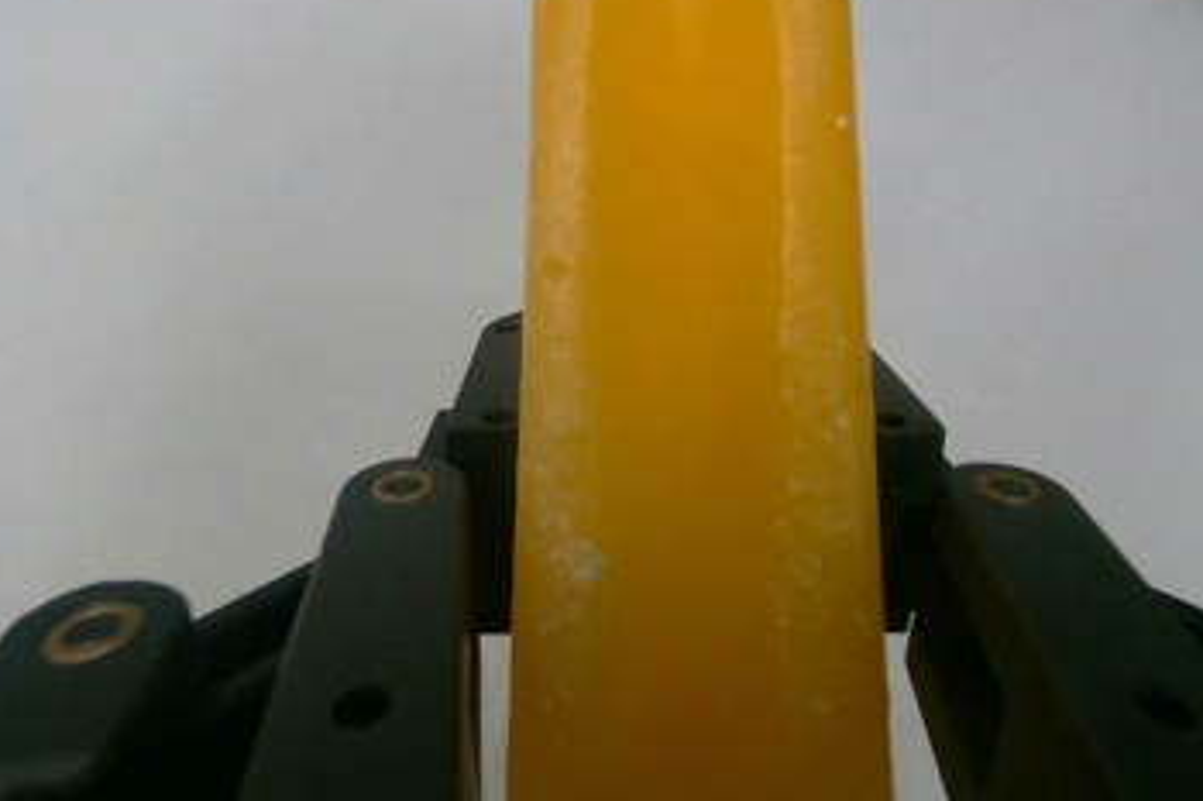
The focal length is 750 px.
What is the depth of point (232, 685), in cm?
6.6
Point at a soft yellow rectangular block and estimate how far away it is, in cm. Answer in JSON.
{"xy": [699, 593], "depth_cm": 7.0}
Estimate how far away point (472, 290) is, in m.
0.19
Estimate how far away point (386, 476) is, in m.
0.08
